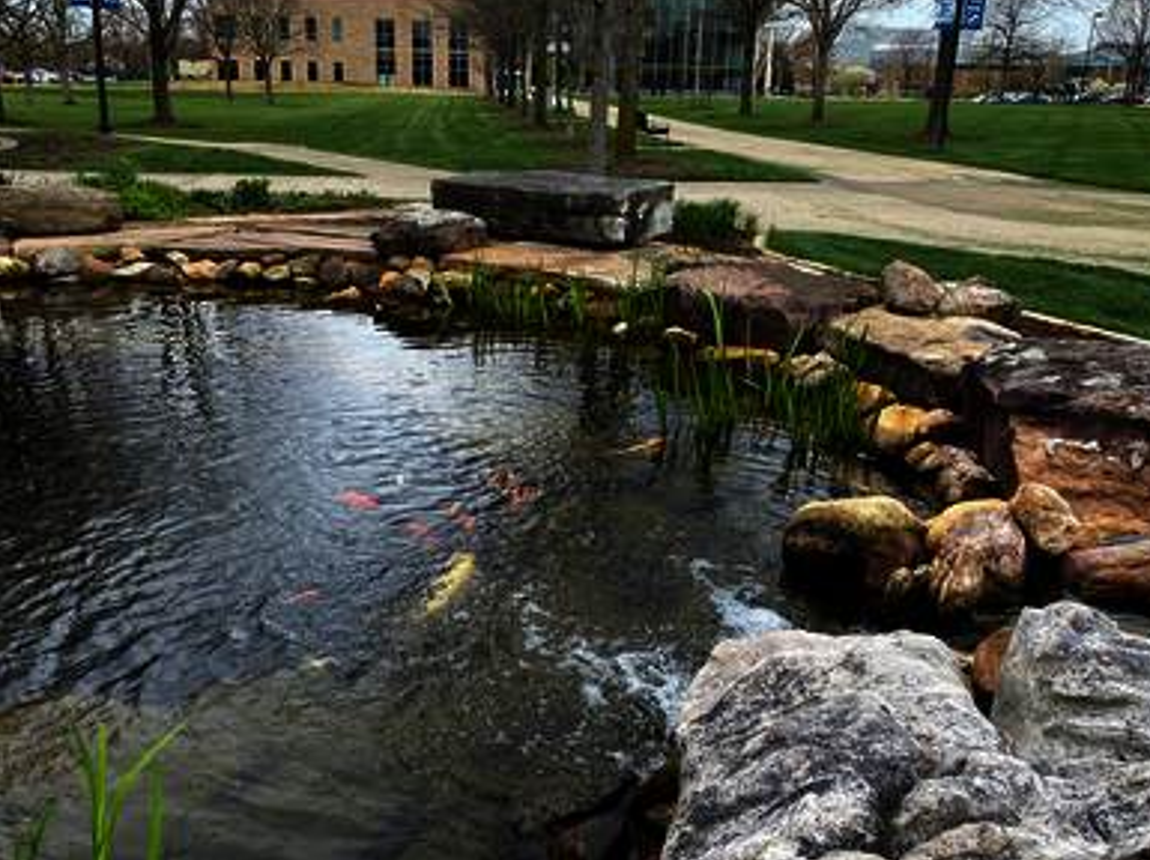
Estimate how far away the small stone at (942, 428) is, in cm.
594.1
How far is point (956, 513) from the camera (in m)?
4.68
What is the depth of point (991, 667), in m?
3.27
